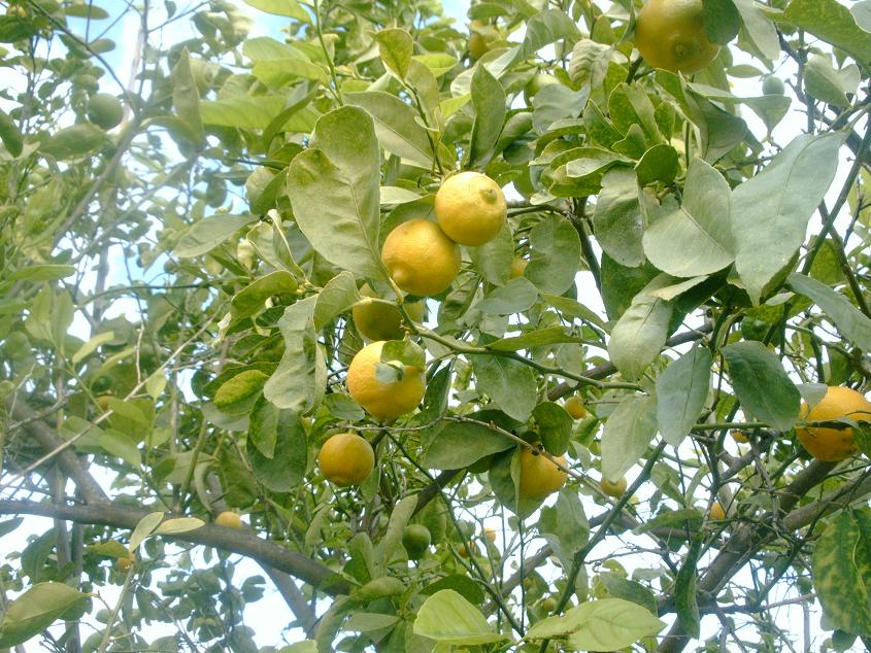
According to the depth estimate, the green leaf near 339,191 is 95.3 cm from the camera.
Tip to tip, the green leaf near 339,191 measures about 11.9 cm.
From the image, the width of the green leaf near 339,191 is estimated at 6.5 cm.
